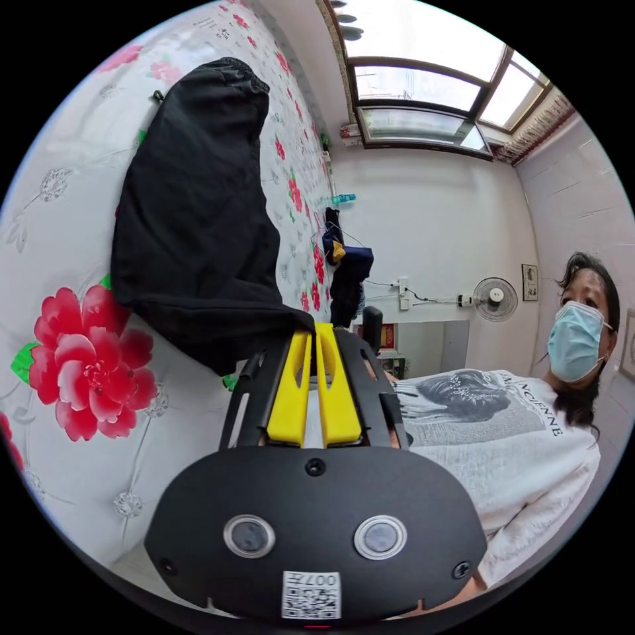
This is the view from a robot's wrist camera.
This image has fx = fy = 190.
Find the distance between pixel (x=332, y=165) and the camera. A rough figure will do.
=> 155 centimetres
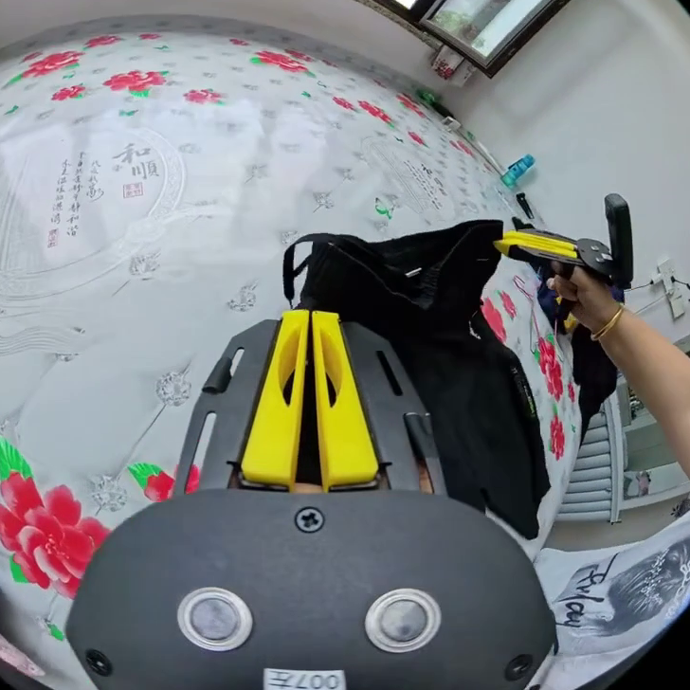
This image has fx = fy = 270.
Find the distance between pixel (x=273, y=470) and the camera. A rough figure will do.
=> 6 centimetres
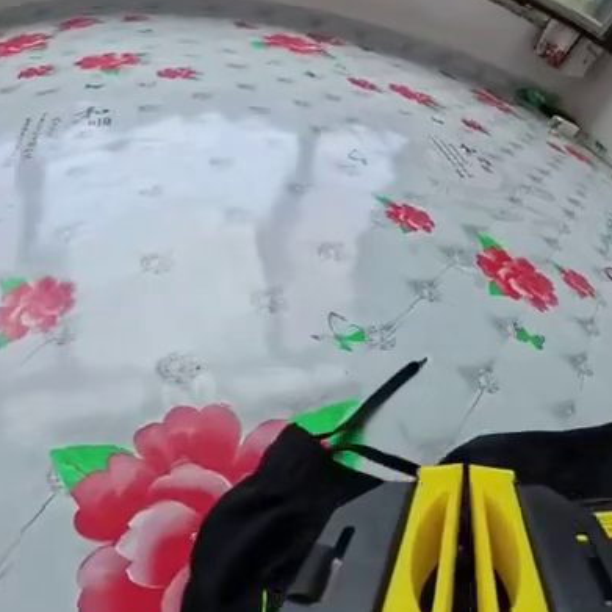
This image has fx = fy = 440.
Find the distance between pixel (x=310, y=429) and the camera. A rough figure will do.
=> 33 centimetres
